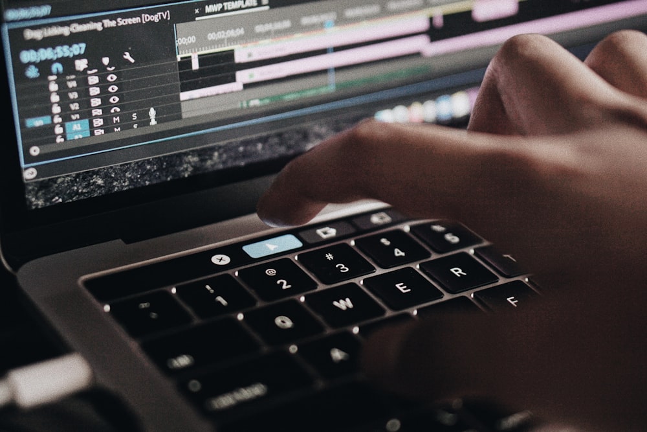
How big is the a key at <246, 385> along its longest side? ~2.7 cm.
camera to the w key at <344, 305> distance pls ~27.7 cm.
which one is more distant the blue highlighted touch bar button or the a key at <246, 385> The blue highlighted touch bar button.
